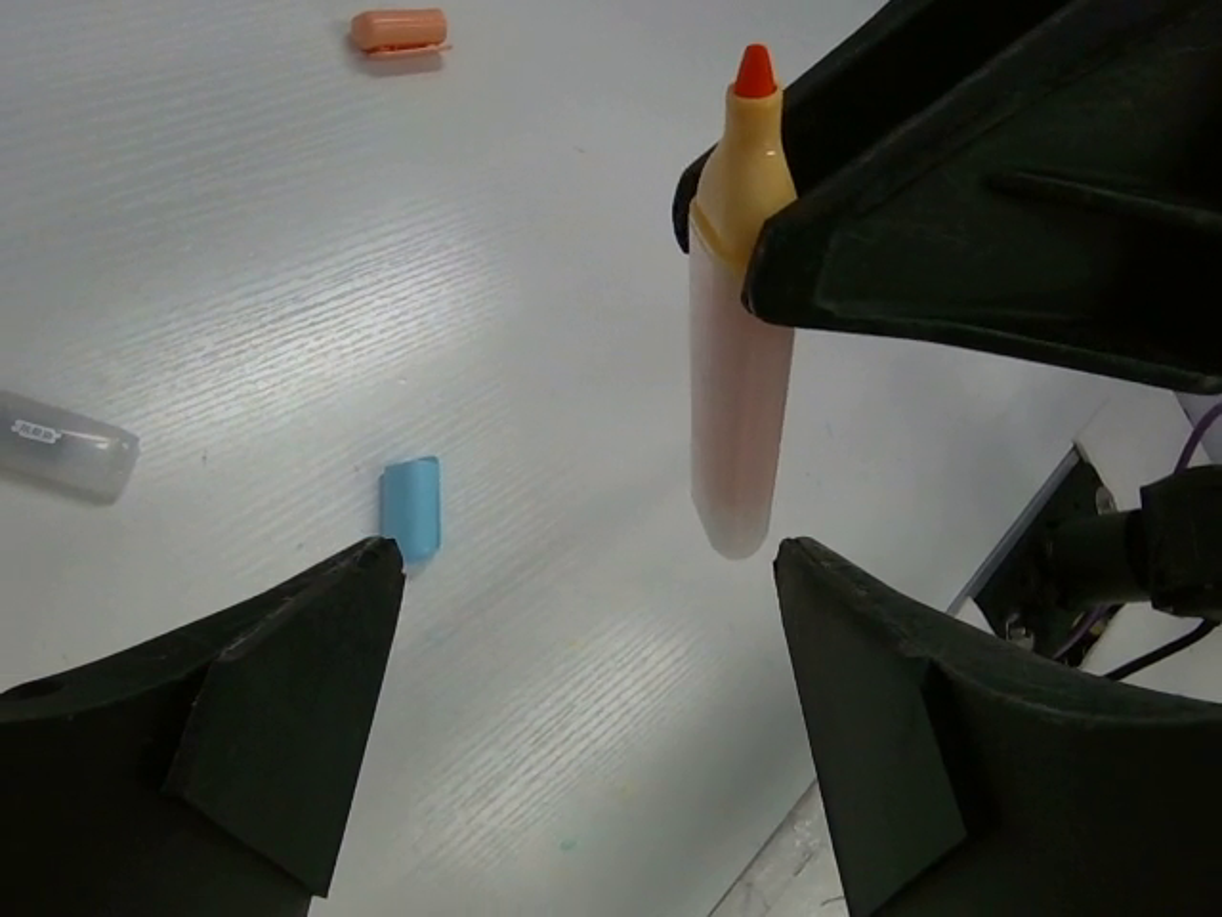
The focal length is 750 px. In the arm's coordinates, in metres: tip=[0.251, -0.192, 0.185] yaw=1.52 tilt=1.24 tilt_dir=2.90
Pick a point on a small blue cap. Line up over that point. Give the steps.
Small blue cap: pixel (409, 482)
Going straight down, the gripper lands at: (384, 624)
Offset right in the picture ~ 0.001 m
Offset up in the picture ~ 0.055 m
Picture right, in the arm's axes = (cos(yaw), sin(yaw)) = (cos(1.52), sin(1.52)) = (0.051, 0.999)
Picture up, in the arm's axes = (-sin(yaw), cos(yaw)) = (-0.999, 0.051)
Move = offset right * picture right + offset up * picture up = 0.001 * (0.051, 0.999) + 0.055 * (-0.999, 0.051) = (-0.055, 0.004) m
Target = tip + move = (0.251, -0.192) + (-0.055, 0.004) = (0.196, -0.188) m
Distance to move = sqrt((-0.055)**2 + 0.004**2) = 0.055 m
Lined up to begin with (within 0.02 m)? 0.055 >= 0.02, so no
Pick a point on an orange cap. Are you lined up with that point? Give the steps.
Orange cap: pixel (384, 33)
Going straight down, the gripper lands at: (384, 624)
Offset right in the picture ~ -0.030 m
Offset up in the picture ~ 0.259 m
Picture right, in the arm's axes = (cos(yaw), sin(yaw)) = (cos(1.52), sin(1.52)) = (0.051, 0.999)
Picture up, in the arm's axes = (-sin(yaw), cos(yaw)) = (-0.999, 0.051)
Move = offset right * picture right + offset up * picture up = -0.030 * (0.051, 0.999) + 0.259 * (-0.999, 0.051) = (-0.260, -0.017) m
Target = tip + move = (0.251, -0.192) + (-0.260, -0.017) = (-0.009, -0.209) m
Distance to move = sqrt((-0.260)**2 + (-0.017)**2) = 0.261 m
Lined up (within 0.02 m)? 0.261 >= 0.02, so no
